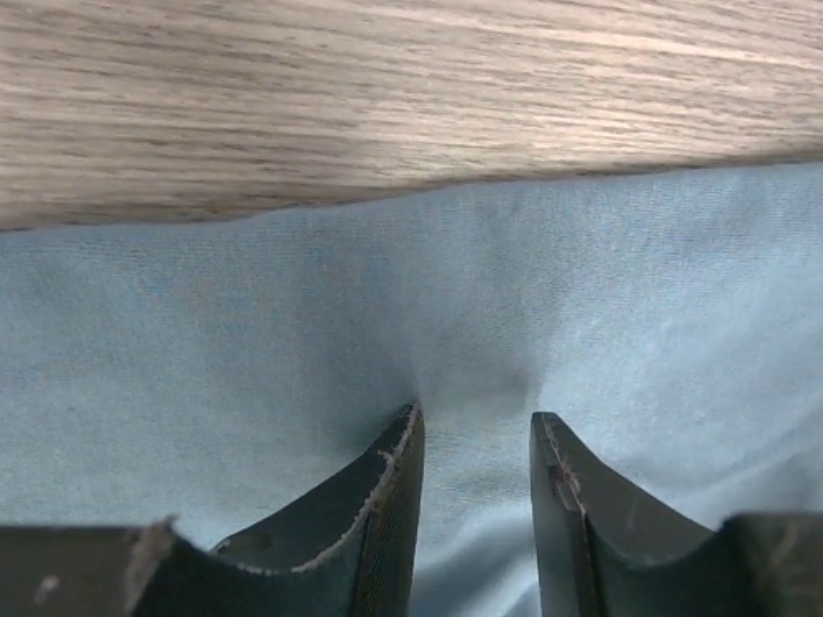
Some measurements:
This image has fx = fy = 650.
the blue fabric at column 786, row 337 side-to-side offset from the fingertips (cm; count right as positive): 9
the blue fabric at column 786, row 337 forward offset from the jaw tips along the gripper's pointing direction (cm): 4
